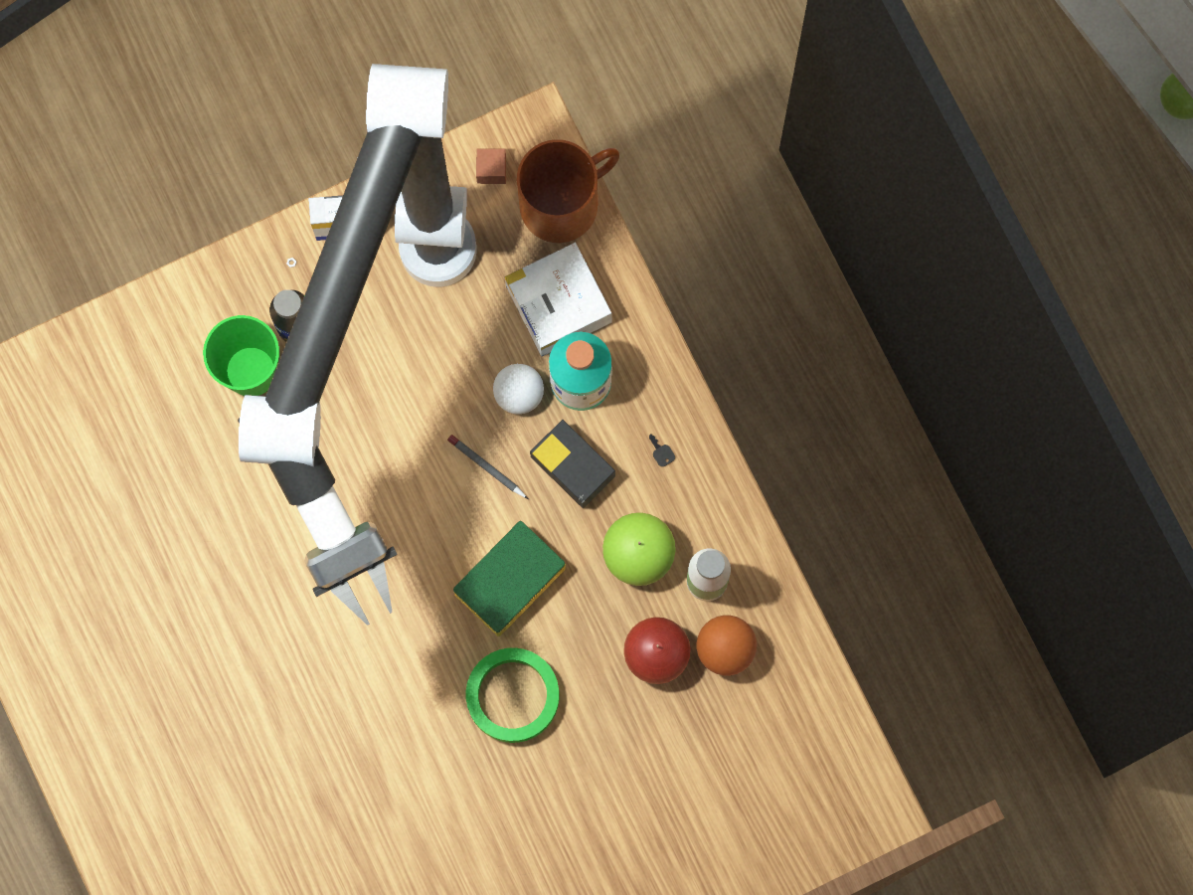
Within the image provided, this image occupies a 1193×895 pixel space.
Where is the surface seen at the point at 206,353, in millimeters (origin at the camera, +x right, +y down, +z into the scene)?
(-430, -103, 3569)

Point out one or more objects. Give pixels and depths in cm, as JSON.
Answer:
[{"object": "block", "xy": [490, 166], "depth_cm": 367.5}, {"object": "bottle", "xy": [581, 371], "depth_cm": 353.8}]

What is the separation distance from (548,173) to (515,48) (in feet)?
3.17

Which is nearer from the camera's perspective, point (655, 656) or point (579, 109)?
point (655, 656)

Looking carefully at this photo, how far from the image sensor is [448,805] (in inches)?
140.82

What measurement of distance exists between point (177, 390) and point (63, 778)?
0.45 meters

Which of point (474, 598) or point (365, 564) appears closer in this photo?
point (365, 564)

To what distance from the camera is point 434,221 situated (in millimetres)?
3468

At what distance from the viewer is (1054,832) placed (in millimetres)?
4427

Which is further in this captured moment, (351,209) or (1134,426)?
(1134,426)

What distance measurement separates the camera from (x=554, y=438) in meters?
3.61

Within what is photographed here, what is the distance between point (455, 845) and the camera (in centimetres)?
356.9

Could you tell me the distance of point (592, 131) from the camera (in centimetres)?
461.0

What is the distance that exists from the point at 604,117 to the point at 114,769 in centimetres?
142.6

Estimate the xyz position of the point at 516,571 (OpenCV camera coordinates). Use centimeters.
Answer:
(-8.9, 13.7, 358.5)

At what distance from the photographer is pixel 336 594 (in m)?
3.22

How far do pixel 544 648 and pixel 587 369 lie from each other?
32.1 cm

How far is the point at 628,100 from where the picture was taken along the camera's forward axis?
15.151 feet
